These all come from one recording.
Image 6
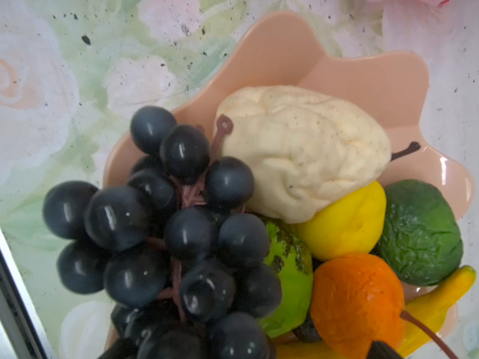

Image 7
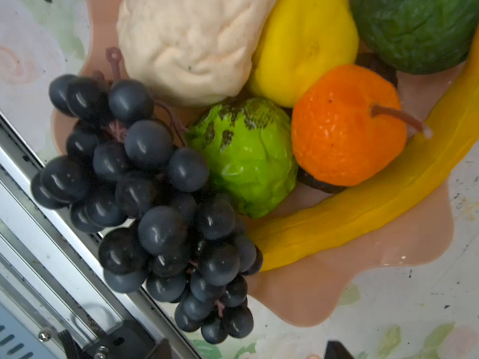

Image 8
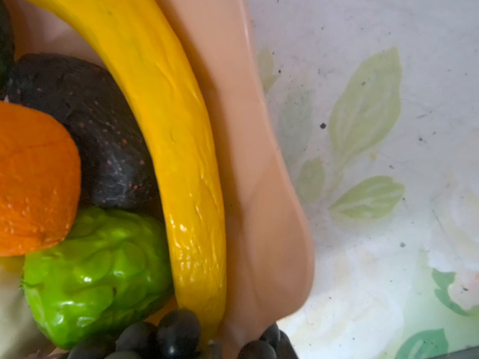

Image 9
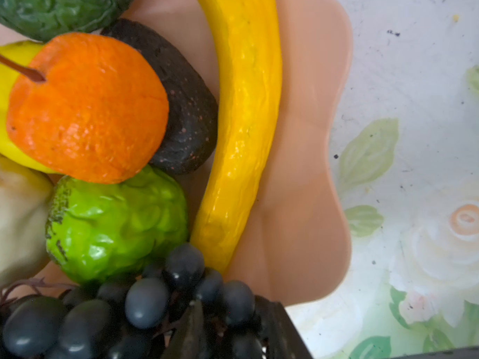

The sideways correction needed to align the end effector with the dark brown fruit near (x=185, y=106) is 2 cm to the left.
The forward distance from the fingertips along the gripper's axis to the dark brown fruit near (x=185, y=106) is 6 cm.
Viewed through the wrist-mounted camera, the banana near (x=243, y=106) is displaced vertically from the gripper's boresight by 7 cm up.
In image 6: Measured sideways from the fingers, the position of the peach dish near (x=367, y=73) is 8 cm to the right.
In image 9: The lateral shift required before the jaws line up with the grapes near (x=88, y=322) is 5 cm to the left.
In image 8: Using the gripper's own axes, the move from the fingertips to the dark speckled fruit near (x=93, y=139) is 6 cm to the left, 6 cm up and 5 cm forward.
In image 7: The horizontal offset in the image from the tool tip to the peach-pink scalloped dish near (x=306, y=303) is 4 cm to the right.
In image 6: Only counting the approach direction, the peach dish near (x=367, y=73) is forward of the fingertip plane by 12 cm.
